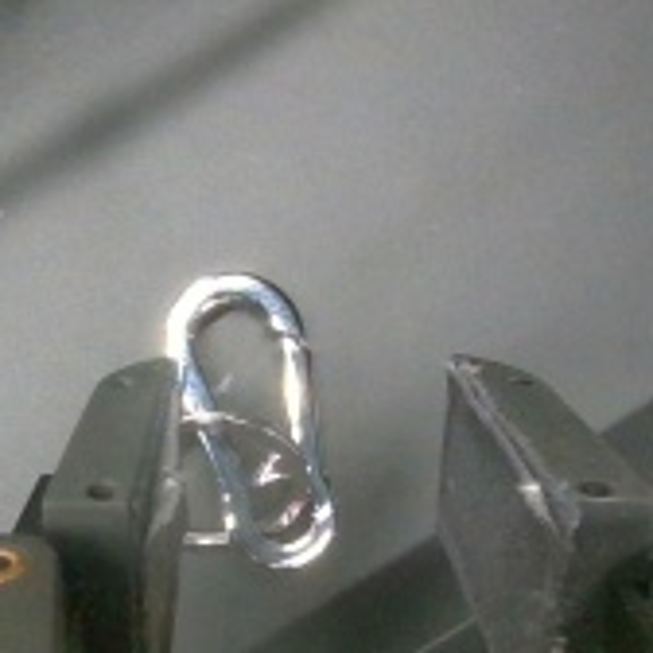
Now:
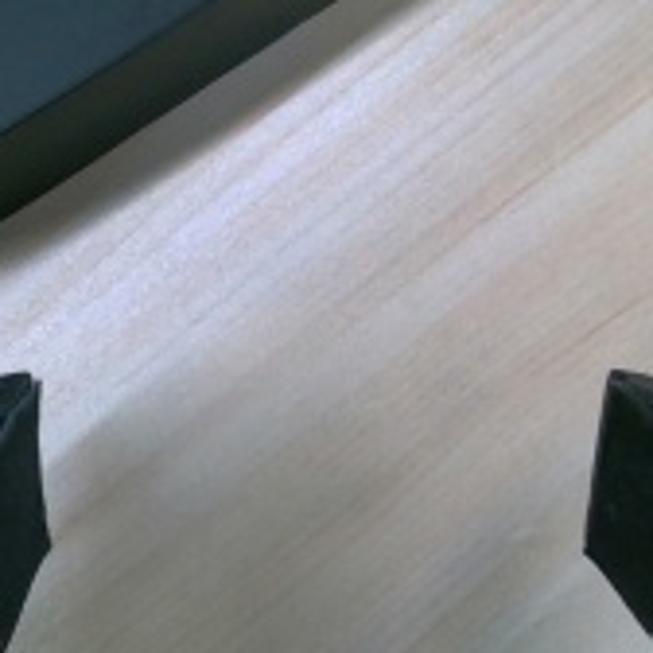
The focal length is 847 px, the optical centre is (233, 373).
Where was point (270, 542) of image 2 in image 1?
out of view
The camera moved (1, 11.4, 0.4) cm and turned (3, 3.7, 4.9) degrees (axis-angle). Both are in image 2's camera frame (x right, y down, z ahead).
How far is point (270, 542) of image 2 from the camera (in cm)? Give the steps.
Match in image 1: out of view, so can't triangulate
Depth ~ 12.9 cm
